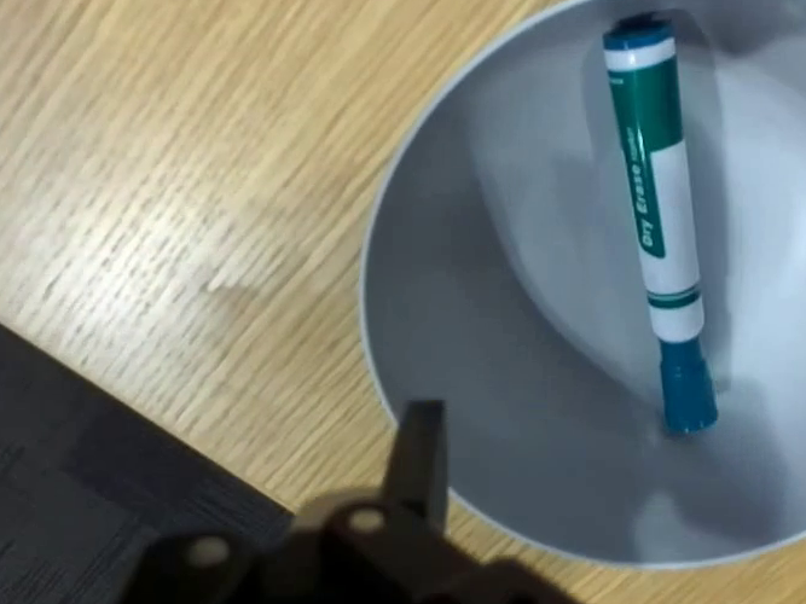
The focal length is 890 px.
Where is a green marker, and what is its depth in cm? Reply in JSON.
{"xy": [666, 199], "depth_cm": 26.0}
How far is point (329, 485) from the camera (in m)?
0.330
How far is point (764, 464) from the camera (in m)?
0.295
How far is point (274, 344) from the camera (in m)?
0.307
